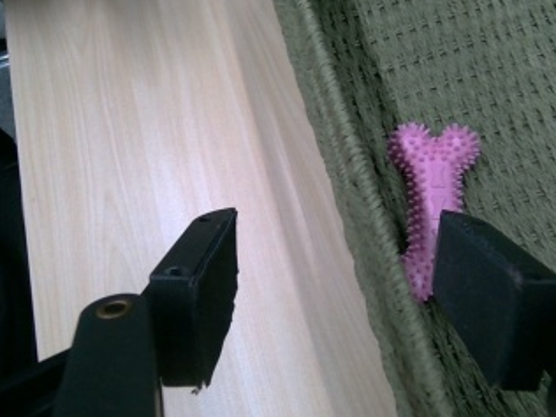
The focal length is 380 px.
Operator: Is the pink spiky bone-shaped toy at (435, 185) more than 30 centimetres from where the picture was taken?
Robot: No.
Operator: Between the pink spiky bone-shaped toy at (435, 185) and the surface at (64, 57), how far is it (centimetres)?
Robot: 33.6 centimetres.
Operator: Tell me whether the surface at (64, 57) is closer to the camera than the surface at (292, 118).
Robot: No.
